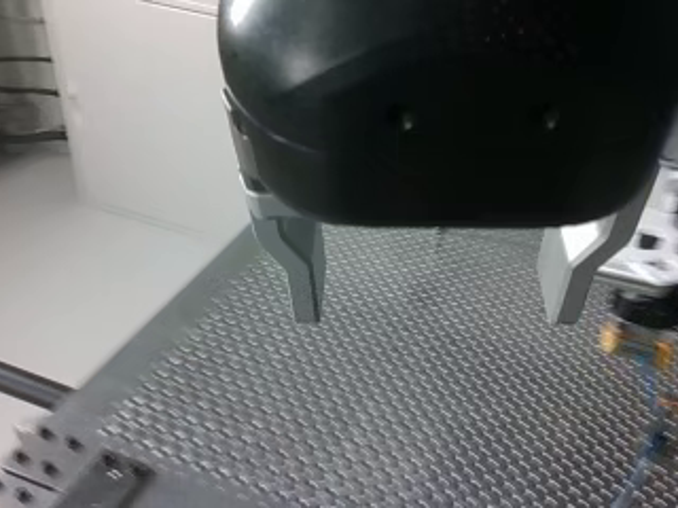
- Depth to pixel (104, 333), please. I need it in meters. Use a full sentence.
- Pixel (104, 333) lies at roughly 1.710 m from the camera.
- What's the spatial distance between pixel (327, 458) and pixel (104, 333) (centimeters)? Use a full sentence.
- Between pixel (327, 458) and pixel (104, 333), the distance is 124.9 cm.
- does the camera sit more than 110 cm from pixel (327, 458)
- No
